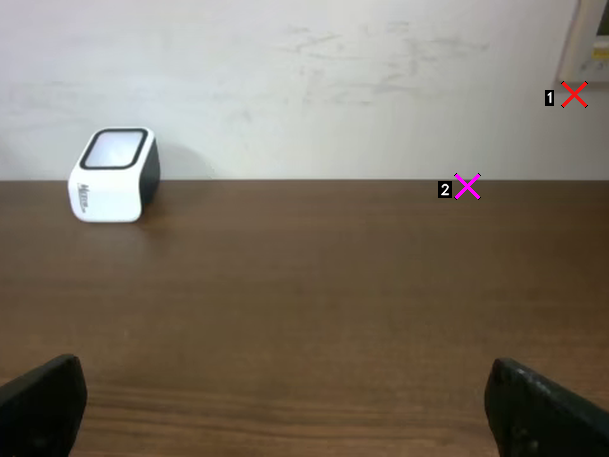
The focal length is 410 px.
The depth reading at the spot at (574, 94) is 0.591 m.
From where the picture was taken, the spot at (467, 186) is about 0.623 m away.
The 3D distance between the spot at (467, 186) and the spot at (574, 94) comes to 0.187 m.
